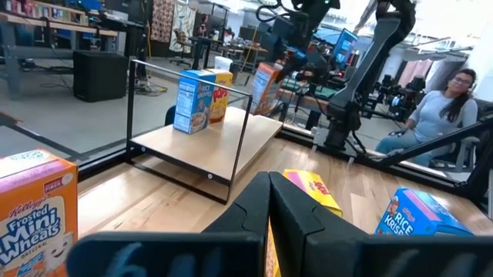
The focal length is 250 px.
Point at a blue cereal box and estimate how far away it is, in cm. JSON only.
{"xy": [414, 215], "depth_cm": 26.6}
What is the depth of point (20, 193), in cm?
16.7
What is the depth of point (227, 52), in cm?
395.5
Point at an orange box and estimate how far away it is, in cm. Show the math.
Position in the image: (266, 88)
Edges: (264, 113), (268, 63)
Apparent span = sqrt((268 - 264)**2 + (113 - 63)**2) = 50 px
Actual span ~ 12.6 cm
Depth = focal length * actual span / apparent span = 250 * 12.6 / 50 = 63.0 cm
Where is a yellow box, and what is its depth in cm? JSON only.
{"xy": [223, 74], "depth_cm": 56.5}
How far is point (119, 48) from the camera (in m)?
3.831
